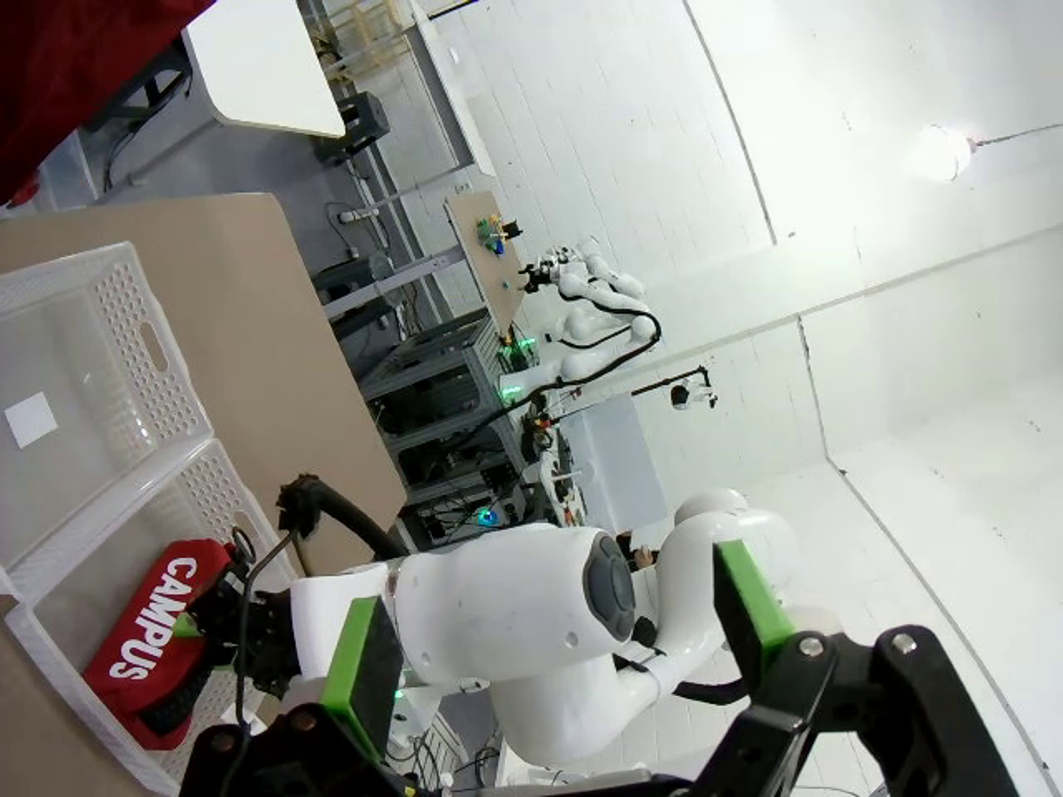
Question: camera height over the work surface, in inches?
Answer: 18.7

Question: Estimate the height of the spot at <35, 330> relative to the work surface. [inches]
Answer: 0.0

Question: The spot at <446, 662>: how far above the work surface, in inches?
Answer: 12.6

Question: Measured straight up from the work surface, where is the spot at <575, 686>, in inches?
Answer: 14.8

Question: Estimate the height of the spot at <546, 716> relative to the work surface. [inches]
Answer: 13.8

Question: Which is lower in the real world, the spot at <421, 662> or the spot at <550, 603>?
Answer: spot at <421, 662>

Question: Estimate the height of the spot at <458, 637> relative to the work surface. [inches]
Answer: 13.2

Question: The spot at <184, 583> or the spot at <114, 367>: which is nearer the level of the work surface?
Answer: spot at <114, 367>

